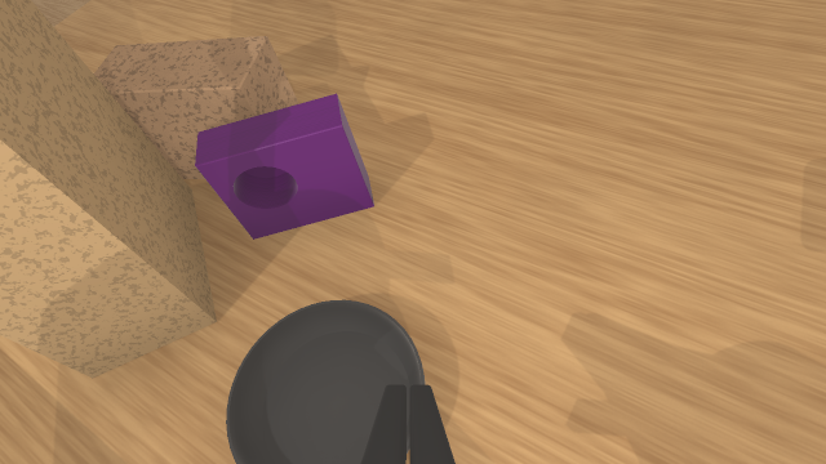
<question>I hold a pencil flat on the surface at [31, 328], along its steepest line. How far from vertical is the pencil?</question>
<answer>0°</answer>
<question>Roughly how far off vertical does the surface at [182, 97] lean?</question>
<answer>1°</answer>
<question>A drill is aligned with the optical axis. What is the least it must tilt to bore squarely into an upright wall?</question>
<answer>54°</answer>
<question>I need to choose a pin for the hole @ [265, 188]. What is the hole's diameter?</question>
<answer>3.1 centimeters</answer>
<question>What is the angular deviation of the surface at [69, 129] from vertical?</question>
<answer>0°</answer>
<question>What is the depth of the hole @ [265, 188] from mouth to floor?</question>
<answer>2.3 centimeters</answer>
